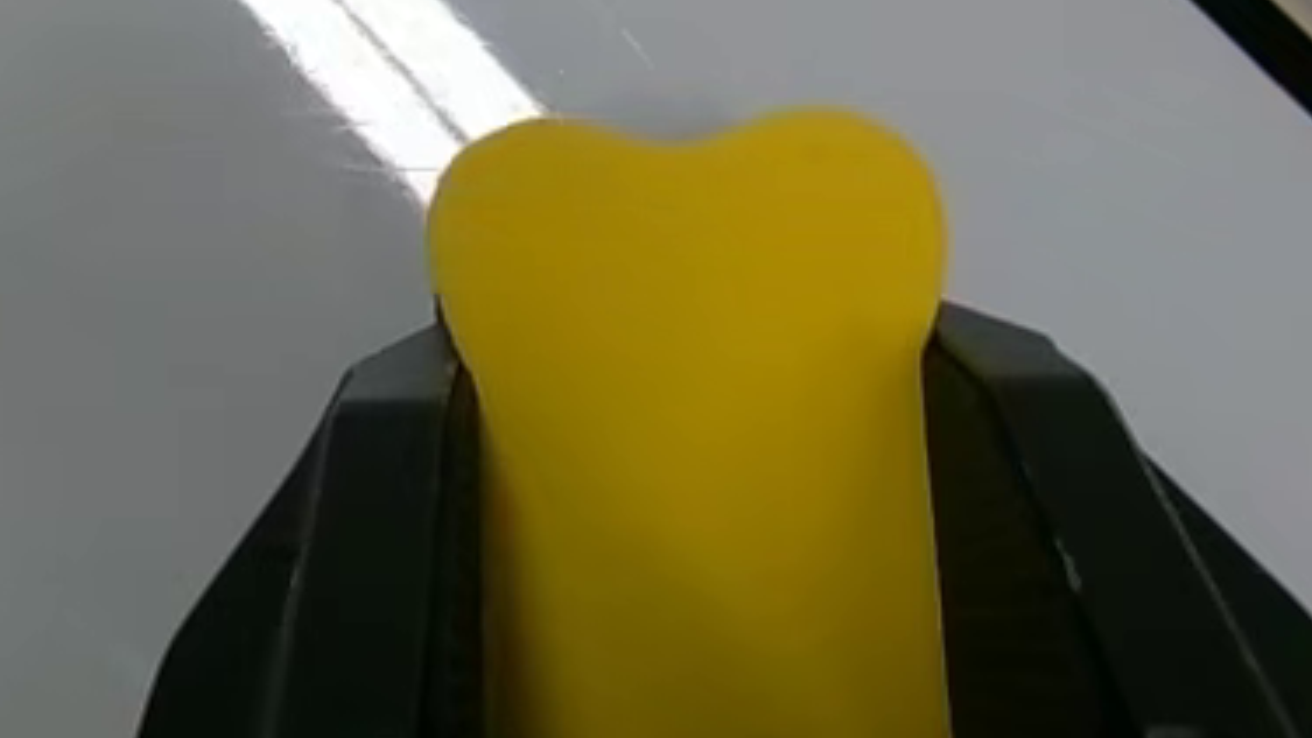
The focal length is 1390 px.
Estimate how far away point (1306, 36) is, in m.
0.133
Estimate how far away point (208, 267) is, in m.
0.123
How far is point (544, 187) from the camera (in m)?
0.091
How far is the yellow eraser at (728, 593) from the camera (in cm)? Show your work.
Physical size ≈ 2.6 cm
Edge pixels: (500, 613), (936, 575)
Size in the image = sqrt((936 - 500)^2 + (613 - 575)^2) = 438 px
Depth = focal length * physical size / size in the image = 1390 * 2.6 / 438 = 8.3 cm
